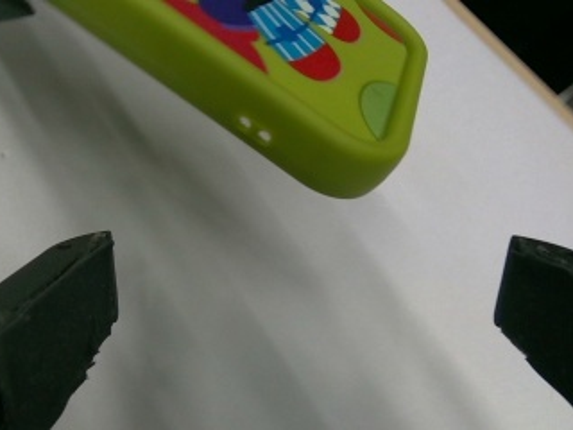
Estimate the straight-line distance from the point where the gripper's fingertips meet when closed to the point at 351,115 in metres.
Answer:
0.045

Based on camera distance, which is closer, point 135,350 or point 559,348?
point 559,348

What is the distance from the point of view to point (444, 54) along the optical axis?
0.311 meters

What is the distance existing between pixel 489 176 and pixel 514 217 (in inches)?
1.16

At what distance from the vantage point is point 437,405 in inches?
5.97

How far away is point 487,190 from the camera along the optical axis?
23.8 centimetres

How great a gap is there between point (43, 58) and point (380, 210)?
163mm

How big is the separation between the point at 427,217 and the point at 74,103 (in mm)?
171

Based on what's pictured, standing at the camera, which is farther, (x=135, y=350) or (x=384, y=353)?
(x=384, y=353)

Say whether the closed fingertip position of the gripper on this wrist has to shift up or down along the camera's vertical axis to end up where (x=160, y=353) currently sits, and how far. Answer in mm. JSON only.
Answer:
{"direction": "down", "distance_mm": 37}

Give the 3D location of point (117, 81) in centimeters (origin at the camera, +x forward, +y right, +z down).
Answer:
(16.5, -7.4, -5.8)

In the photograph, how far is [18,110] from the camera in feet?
0.458

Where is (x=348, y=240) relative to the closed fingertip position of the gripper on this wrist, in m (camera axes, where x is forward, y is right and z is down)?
(0.061, 0.024, 0.005)

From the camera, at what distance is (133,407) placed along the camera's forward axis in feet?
0.361

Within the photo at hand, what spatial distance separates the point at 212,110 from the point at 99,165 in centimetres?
9.1

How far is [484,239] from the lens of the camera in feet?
0.699

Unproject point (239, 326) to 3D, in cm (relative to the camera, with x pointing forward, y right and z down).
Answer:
(13.5, -1.7, 3.9)

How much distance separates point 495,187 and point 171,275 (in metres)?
0.204

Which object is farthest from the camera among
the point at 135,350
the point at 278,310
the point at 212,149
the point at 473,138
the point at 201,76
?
the point at 473,138

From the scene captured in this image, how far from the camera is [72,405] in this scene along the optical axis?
10.4cm

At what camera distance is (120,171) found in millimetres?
145

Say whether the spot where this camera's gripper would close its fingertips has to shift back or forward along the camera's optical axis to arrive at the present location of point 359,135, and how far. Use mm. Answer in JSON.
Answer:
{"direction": "back", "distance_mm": 38}

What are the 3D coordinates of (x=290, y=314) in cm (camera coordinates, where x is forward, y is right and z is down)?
(14.5, 0.1, 3.7)

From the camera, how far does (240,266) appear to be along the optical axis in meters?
0.146

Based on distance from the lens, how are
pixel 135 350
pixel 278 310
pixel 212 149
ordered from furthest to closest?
pixel 212 149 → pixel 278 310 → pixel 135 350

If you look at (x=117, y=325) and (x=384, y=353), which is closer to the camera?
(x=117, y=325)

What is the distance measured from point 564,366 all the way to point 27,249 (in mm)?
142
